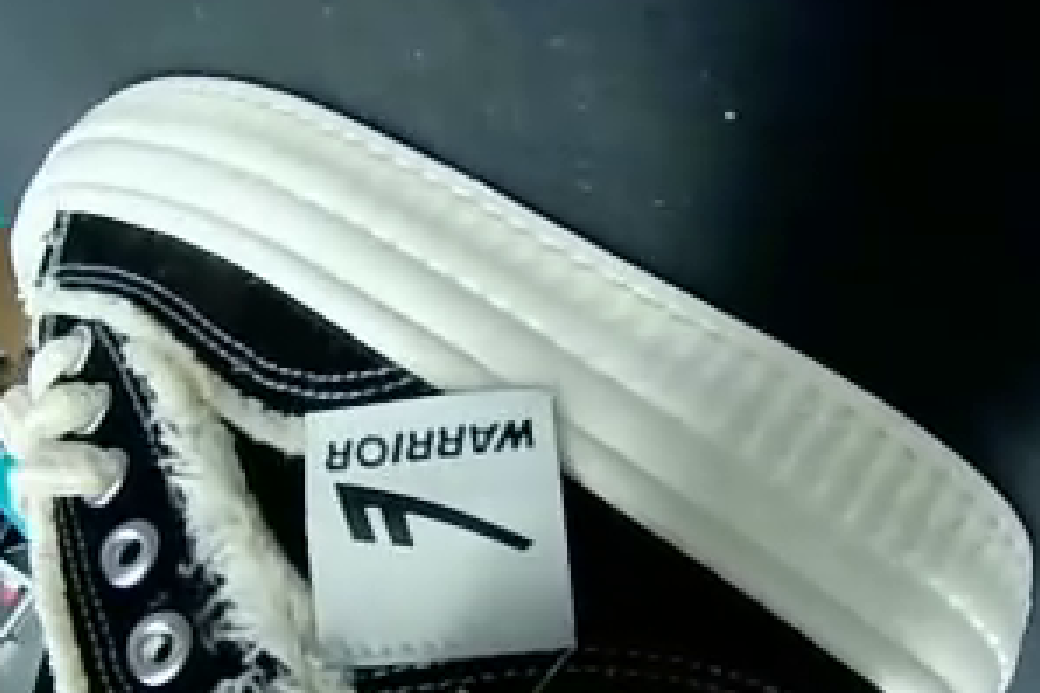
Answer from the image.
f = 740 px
Question: Compute the depth of the white label at (x=432, y=498) in camera coordinates. (Unit: inches) No need to be exact. Answer in JSON.
Answer: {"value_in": 4}

Question: width check, the white label at (x=432, y=498) vs 0.7 inches: is it wider
Answer in JSON.
Answer: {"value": true}

